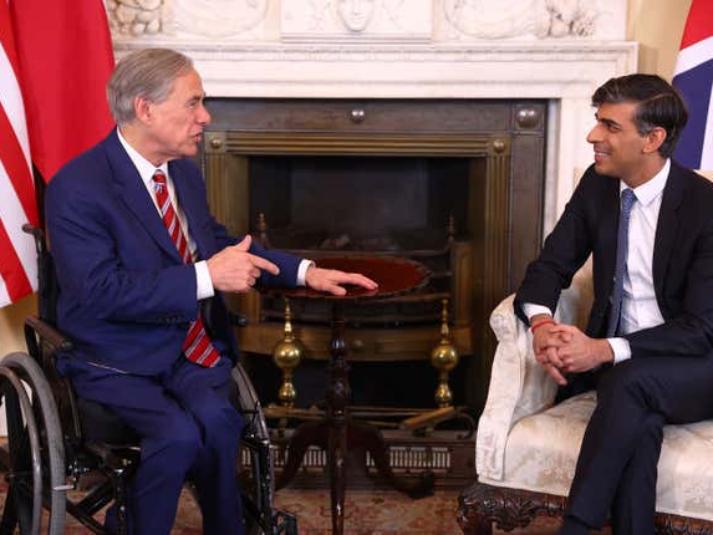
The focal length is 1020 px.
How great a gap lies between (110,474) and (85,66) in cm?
148

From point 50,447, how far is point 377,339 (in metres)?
1.69

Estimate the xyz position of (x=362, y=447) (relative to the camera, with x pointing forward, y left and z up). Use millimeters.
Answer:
(2975, -18, -527)

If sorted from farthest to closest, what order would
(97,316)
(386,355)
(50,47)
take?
(386,355) → (50,47) → (97,316)

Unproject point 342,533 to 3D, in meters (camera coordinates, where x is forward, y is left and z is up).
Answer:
(2.74, 0.04, -0.72)

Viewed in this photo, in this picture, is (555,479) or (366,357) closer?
(555,479)

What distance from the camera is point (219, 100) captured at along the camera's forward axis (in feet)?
11.4

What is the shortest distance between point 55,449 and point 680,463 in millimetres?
1301

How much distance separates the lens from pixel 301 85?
11.0 feet

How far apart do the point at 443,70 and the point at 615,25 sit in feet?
1.87

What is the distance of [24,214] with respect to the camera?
10.1ft

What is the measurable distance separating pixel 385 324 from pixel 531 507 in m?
1.46

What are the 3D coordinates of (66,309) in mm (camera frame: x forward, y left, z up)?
(2267, 645, -93)

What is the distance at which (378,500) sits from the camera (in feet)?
10.0

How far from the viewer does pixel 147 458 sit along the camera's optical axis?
2097mm

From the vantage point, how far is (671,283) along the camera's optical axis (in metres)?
2.33

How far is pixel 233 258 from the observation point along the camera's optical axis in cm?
220

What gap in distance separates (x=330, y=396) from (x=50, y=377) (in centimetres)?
72

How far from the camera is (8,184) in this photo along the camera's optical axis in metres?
3.05

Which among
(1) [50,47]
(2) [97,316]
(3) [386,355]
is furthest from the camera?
(3) [386,355]

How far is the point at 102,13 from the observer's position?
10.0 ft

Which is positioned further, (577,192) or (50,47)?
(50,47)

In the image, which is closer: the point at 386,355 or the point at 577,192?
the point at 577,192
